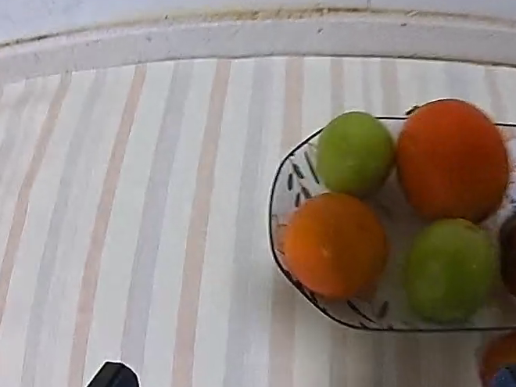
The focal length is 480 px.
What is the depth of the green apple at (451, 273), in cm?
28.4
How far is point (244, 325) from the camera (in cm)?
31.1
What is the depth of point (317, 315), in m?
0.314
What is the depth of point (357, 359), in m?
0.301
